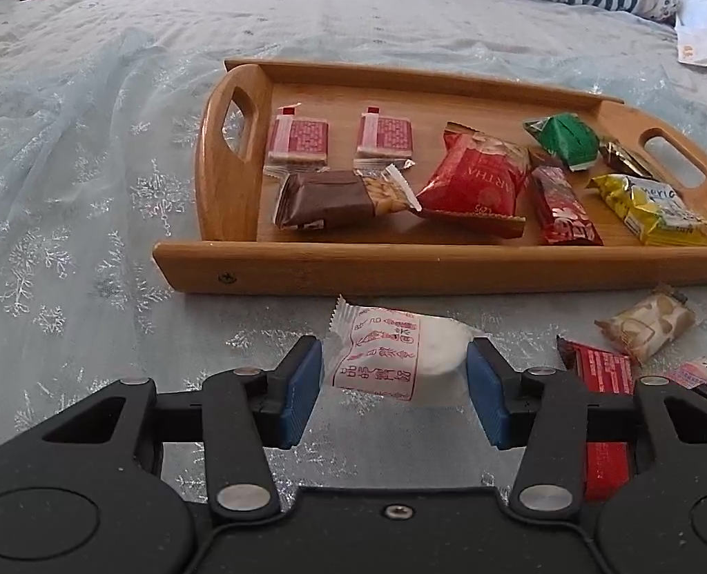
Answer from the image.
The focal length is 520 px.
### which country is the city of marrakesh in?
marrakesh is in morocco.

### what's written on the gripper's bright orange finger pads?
the gripper's finger pads are blue, not orange, and there's no writing visible on them.

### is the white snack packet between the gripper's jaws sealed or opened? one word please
sealed

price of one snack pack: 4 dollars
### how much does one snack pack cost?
one snack pack costs 4 dollars.

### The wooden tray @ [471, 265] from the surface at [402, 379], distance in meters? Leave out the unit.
0.095

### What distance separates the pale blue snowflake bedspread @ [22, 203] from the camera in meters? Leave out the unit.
0.244

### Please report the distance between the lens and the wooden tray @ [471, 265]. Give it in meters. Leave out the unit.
0.226

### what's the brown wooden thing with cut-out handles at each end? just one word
tray

